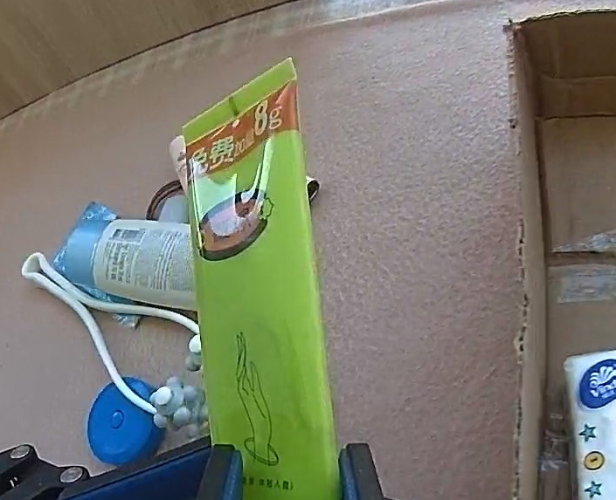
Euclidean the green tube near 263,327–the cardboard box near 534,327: 9 centimetres.
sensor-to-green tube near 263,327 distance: 12 centimetres.
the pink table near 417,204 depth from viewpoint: 26 centimetres.
